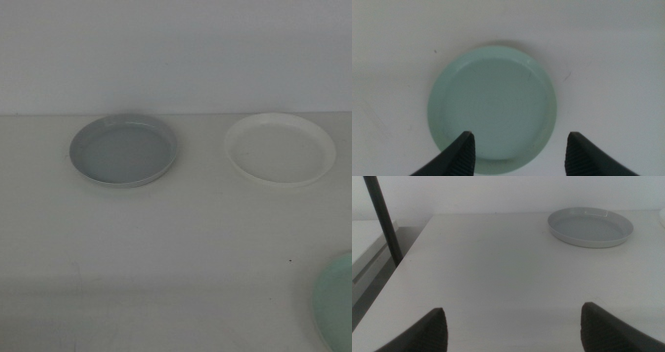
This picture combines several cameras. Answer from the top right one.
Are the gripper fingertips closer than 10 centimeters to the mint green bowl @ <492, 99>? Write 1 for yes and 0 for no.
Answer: 0
